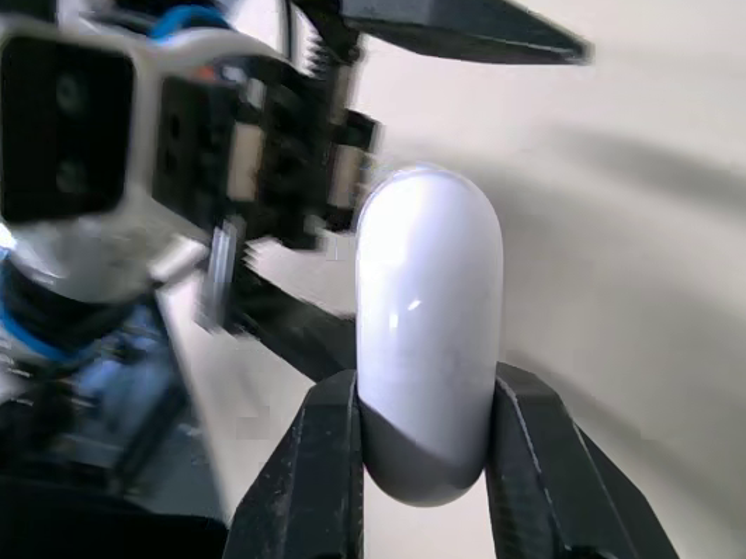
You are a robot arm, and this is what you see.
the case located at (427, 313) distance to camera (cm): 7.5
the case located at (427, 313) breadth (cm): 2.1
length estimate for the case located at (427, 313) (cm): 5.0
